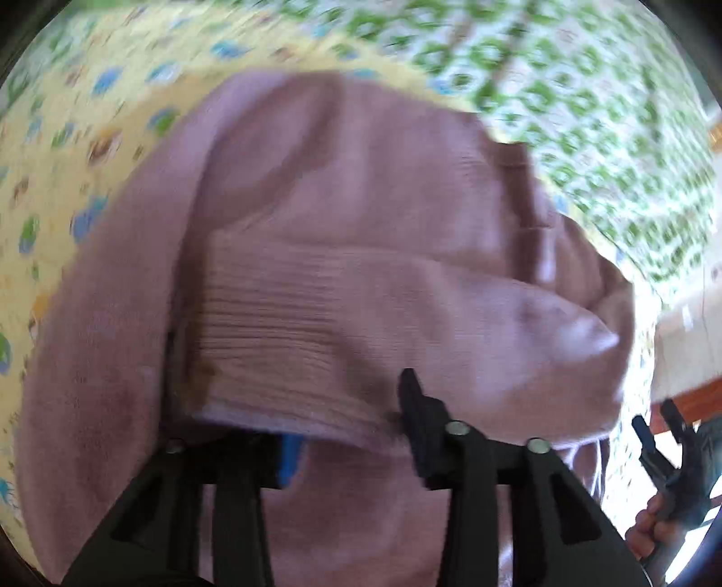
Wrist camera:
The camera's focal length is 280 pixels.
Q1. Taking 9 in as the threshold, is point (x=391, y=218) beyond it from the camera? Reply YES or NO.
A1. NO

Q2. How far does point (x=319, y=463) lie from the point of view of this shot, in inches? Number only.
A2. 3.7

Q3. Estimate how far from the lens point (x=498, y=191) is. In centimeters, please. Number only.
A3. 17.7

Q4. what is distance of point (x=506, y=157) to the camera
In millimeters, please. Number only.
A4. 183

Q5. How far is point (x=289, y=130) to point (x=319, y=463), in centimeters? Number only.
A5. 15.5

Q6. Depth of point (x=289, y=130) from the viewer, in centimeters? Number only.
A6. 12.2

